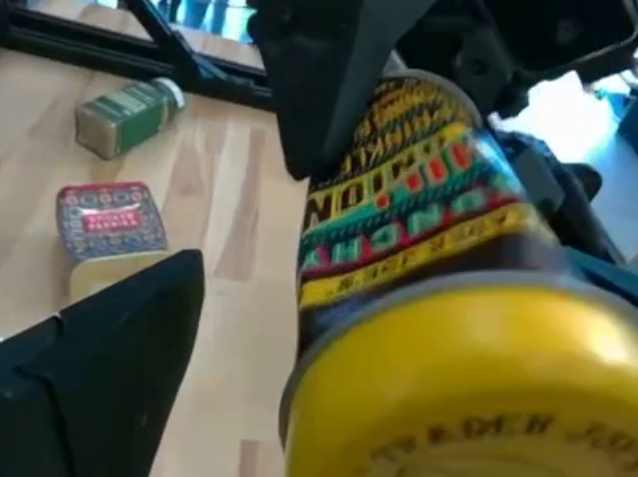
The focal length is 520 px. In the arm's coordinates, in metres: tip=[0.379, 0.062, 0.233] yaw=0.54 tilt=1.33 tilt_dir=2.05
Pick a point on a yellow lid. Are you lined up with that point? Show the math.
Yellow lid: at (492, 366)
Spot straight below the gripper: (387, 277)
Offset right in the image ≈ -0.005 m (measured parallel to the ground, though from here the point appears right of the landing spot)
Offset up in the image ≈ -0.049 m
Image right, in the arm's axes = (cos(yaw), sin(yaw)) = (cos(0.54), sin(0.54)) = (0.858, 0.514)
Image up, in the arm's axes = (-sin(yaw), cos(yaw)) = (-0.514, 0.858)
Move = offset right × image right + offset up × image up = -0.005 × (0.858, 0.514) + (-0.049) × (-0.514, 0.858) = (0.021, -0.045) m
New position = tip + move = (0.379, 0.062) + (0.021, -0.045) = (0.400, 0.017) m
Length of the move = √(0.021² + (-0.045)²) = 0.050 m
Lined up (within 0.02 m)? 0.050 ≥ 0.02, so no
